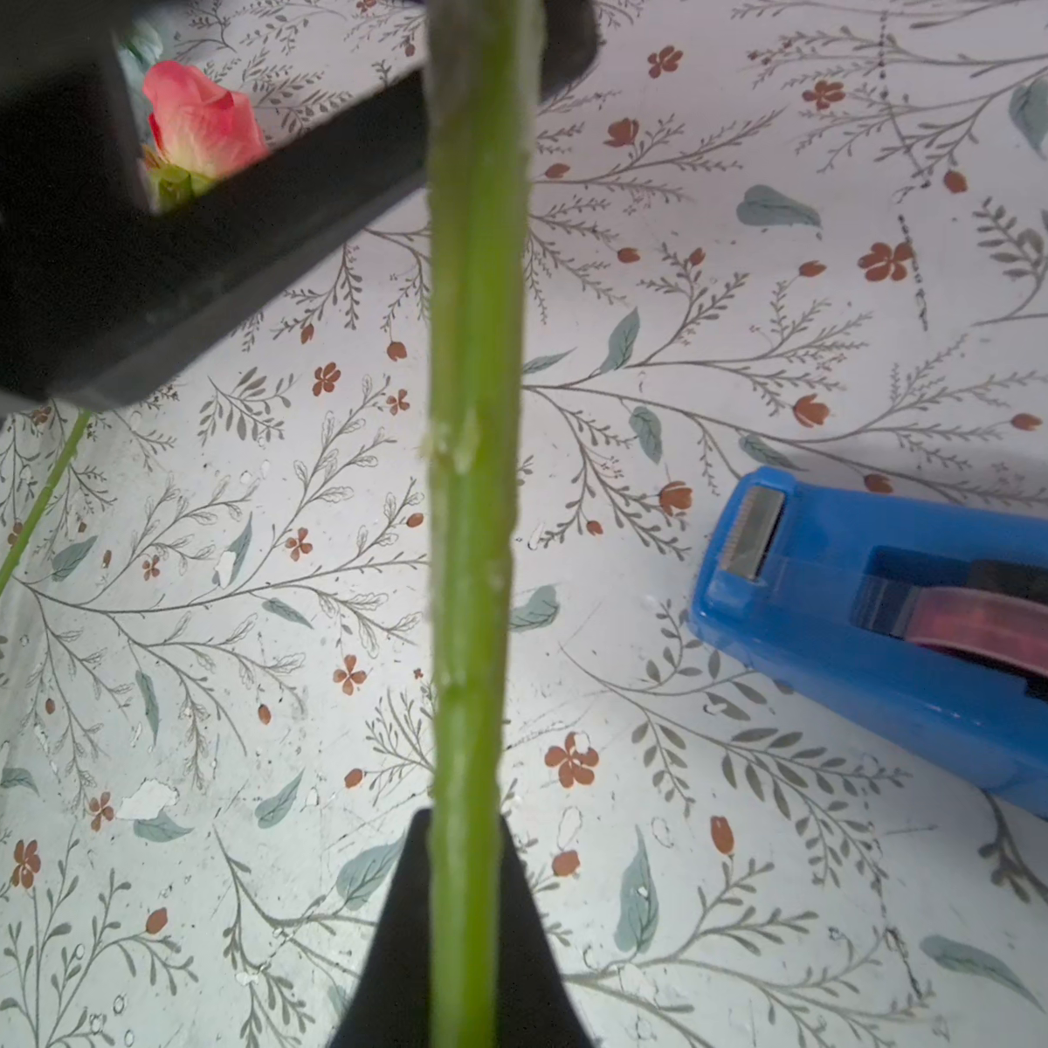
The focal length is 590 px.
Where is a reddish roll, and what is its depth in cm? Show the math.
Location: (1011, 630)
Edge pixels: (1015, 667), (1036, 604)
Span in pixels = √((1036 - 1015)² + (667 - 604)²) = 66 px
Real span ≈ 1.3 cm
Distance = focal length × real span / span in pixels = 590 × 1.3 / 66 = 11.6 cm
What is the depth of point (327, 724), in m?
0.237
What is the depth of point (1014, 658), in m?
0.123
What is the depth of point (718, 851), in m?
0.178
